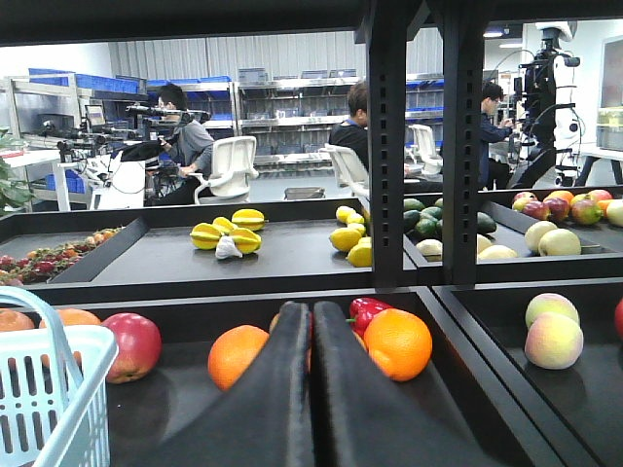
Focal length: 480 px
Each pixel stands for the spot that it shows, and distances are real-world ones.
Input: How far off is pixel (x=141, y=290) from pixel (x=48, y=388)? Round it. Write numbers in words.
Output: Thirty-nine centimetres.
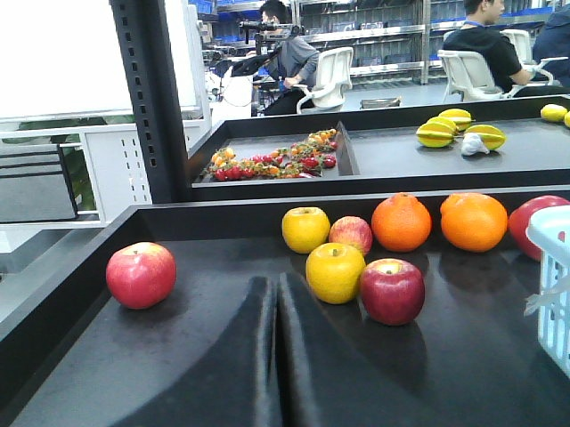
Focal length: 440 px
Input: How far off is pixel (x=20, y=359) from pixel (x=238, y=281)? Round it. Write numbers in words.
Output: Thirty centimetres.
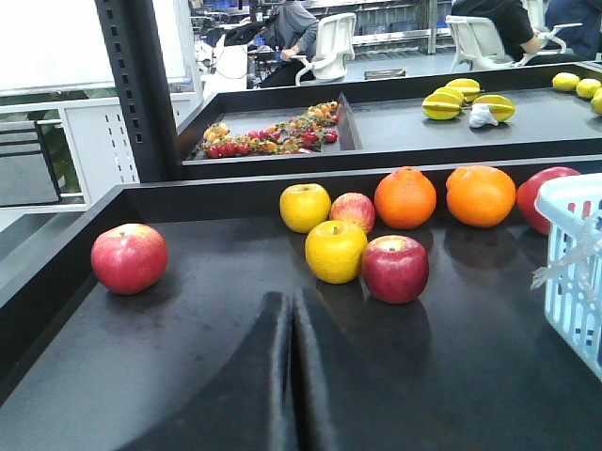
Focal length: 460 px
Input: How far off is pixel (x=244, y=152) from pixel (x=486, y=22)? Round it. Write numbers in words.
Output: One hundred ninety-one centimetres.
